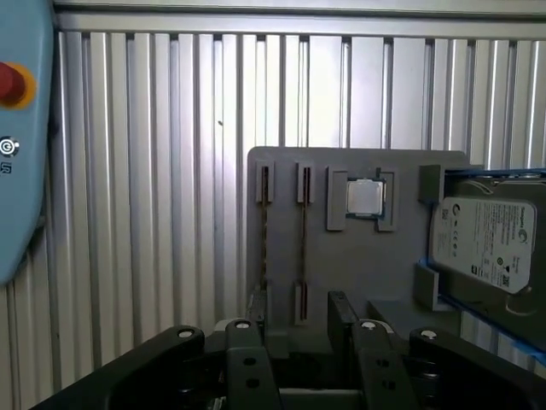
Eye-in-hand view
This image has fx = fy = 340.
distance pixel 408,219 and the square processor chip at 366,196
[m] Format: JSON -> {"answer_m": 0.049}
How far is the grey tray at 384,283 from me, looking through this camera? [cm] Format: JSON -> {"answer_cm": 32.1}
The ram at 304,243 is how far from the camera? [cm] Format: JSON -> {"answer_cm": 31.3}
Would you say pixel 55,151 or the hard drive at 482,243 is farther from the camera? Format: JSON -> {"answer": "pixel 55,151"}
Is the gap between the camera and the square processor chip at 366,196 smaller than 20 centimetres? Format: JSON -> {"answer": false}
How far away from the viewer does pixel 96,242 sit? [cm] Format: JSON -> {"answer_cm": 32.0}
